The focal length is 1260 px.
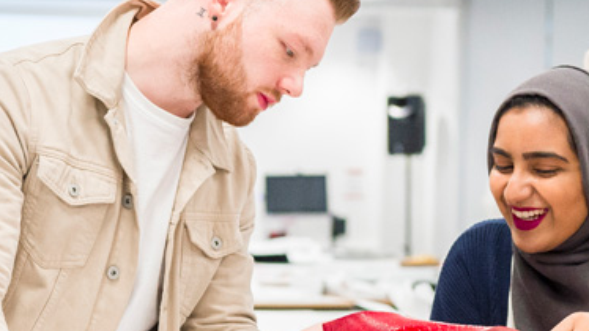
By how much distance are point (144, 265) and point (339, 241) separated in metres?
12.4

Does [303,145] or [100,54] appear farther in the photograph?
[303,145]

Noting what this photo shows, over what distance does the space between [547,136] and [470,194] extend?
10.8 m

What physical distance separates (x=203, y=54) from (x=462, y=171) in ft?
37.5

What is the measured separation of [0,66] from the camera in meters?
1.91

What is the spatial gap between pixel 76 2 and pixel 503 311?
12.8 metres

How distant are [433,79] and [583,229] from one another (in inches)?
479

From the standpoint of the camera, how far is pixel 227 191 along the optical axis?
210 centimetres

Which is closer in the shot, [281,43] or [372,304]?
[281,43]

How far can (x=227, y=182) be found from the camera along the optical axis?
2.10m

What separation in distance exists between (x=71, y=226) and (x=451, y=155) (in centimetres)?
1177

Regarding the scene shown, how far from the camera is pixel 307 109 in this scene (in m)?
15.7

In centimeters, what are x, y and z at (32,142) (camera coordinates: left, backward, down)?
(40, -189, -3)

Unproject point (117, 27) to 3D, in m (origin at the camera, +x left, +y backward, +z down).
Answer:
(0.29, -2.04, -0.22)

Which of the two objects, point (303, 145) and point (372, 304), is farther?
point (303, 145)

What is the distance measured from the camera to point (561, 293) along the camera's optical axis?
227cm

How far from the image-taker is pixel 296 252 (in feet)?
31.9

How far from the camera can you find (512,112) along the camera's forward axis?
227cm

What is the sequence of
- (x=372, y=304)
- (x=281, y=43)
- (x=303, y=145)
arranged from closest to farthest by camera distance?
1. (x=281, y=43)
2. (x=372, y=304)
3. (x=303, y=145)

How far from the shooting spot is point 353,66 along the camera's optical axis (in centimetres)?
1579

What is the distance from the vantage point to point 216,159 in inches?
81.9

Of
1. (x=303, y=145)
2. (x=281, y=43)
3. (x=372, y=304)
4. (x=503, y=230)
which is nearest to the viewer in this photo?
(x=281, y=43)

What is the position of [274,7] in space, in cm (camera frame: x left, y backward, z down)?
(3, -193, -24)
